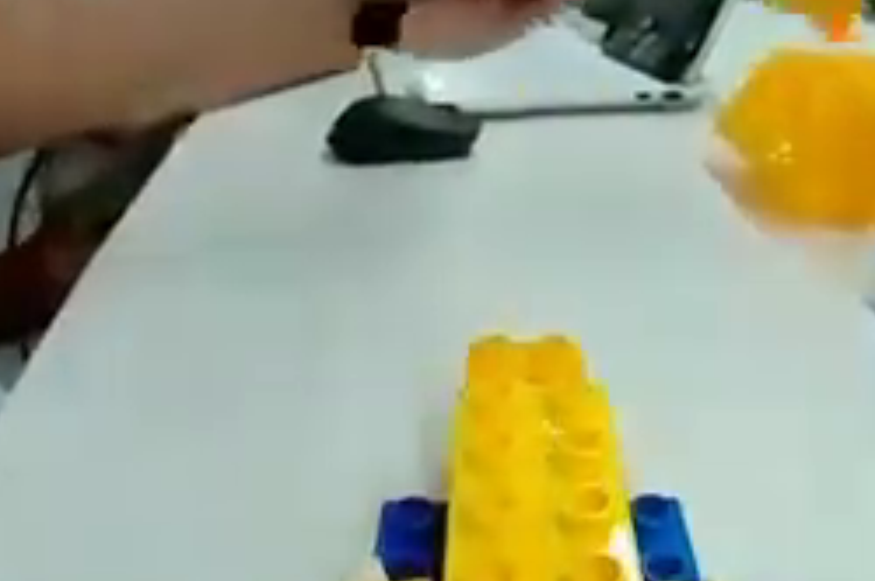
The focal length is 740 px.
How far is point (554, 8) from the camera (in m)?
0.322
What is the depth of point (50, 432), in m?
0.208
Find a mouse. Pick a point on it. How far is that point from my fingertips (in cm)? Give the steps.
Where the fingertips would meet: pixel (603, 544), depth ≈ 12.8 cm
Mouse: pixel (379, 131), depth ≈ 45.4 cm
Forward = object depth - fingertip depth = 45.4 - 12.8 = 32.6 cm
Right of the fingertips ≈ -11.3 cm
Down from the fingertips ≈ -12.6 cm
Total distance = √(forward² + right² + down²) = √(32.6² + (-11.3)² + (-12.6)²) = 36.7 cm
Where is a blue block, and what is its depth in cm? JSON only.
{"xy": [659, 526], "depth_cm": 13.2}
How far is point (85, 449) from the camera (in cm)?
20.3
